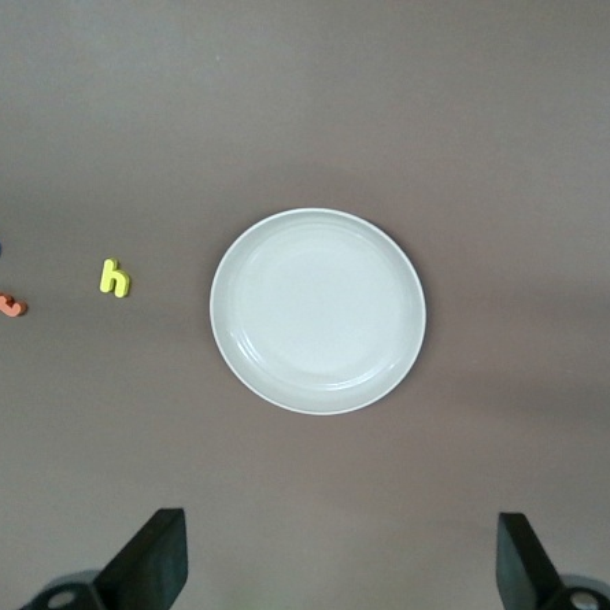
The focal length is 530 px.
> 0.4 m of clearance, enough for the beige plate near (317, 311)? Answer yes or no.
Yes.
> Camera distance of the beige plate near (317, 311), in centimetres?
50.8
